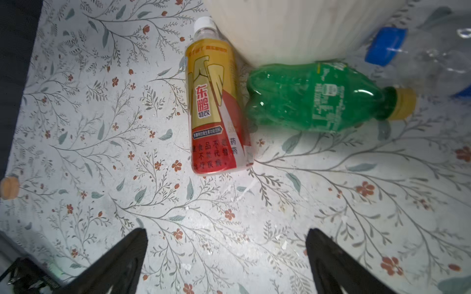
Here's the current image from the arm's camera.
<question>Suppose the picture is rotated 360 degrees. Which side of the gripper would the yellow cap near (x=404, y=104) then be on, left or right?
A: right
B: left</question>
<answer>A</answer>
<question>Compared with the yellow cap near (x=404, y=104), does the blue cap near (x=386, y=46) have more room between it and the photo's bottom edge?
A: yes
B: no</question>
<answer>A</answer>
